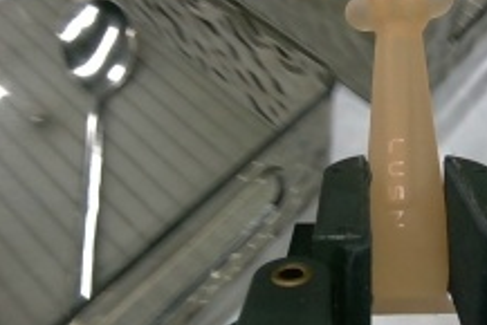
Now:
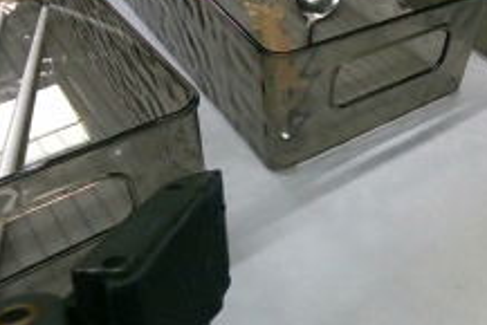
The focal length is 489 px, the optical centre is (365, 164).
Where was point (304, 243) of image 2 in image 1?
out of view
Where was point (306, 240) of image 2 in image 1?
out of view
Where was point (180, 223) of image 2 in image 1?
on the gripper
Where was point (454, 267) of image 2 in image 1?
out of view
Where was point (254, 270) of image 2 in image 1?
out of view
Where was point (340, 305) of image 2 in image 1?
out of view
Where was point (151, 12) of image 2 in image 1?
out of view
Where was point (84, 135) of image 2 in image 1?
out of view
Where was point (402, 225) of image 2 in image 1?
out of view
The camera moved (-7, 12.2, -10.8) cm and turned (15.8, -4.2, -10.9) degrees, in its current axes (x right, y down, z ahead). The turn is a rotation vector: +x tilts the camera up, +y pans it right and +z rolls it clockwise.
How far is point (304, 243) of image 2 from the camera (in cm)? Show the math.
In image 1: out of view, so can't triangulate
Estimated depth: about 23.5 cm
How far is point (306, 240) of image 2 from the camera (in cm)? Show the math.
In image 1: out of view, so can't triangulate
Estimated depth: about 23.7 cm
